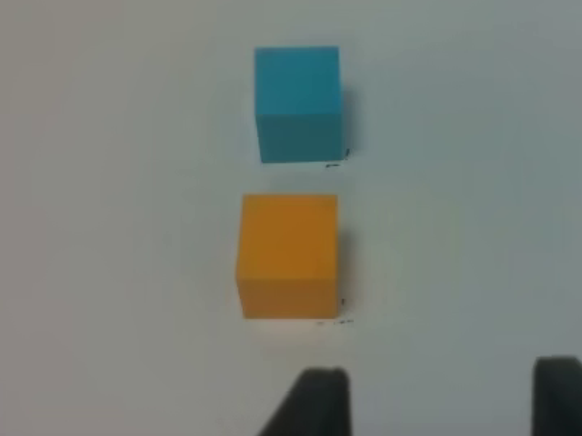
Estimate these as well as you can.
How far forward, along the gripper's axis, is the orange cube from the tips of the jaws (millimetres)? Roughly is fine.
Around 224 mm.
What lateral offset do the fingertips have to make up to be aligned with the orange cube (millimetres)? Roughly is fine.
Left by 44 mm.
